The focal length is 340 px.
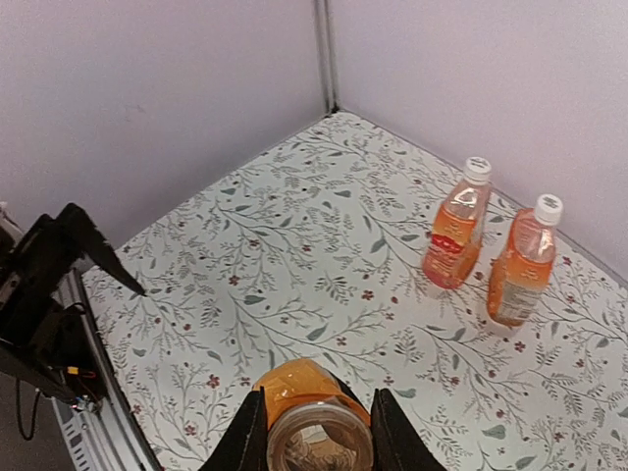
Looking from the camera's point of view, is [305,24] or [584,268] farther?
[305,24]

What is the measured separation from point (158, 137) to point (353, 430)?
2.084ft

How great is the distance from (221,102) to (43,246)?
52.5 centimetres

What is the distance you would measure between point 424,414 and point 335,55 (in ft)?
2.44

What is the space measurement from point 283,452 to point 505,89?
0.58 m

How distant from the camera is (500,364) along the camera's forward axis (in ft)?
1.24

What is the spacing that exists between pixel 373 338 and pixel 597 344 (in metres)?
0.35

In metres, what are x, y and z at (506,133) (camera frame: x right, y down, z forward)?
(0.335, -0.174, 0.503)

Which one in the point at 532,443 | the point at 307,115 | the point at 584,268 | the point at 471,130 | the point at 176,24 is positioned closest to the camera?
the point at 532,443

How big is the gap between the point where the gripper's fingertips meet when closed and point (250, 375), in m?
0.36

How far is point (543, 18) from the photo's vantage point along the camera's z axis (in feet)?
1.08

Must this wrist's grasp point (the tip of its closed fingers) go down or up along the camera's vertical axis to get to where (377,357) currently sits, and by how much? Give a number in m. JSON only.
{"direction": "down", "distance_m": 0.110}

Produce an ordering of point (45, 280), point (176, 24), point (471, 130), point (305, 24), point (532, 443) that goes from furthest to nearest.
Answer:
point (305, 24) > point (471, 130) > point (176, 24) > point (532, 443) > point (45, 280)

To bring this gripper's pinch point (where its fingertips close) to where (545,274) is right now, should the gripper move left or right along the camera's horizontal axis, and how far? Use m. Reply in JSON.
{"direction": "right", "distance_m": 0.251}

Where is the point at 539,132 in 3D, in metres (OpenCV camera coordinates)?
(0.368, -0.165, 0.449)

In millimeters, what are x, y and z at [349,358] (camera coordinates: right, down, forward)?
(45, 164, 416)

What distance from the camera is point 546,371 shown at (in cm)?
35.8

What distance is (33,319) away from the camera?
0.613ft

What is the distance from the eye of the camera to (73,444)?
34.4 cm

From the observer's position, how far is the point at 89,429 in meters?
0.36

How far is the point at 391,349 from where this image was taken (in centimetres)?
41.7

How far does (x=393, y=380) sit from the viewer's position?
39.0cm

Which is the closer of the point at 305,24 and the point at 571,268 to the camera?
the point at 571,268

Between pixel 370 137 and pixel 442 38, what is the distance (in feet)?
0.90

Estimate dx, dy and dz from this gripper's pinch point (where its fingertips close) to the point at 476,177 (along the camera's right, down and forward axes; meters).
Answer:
(0.176, -0.114, 0.243)

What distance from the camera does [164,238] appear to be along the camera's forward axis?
583 millimetres

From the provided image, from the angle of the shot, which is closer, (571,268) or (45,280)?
(45,280)
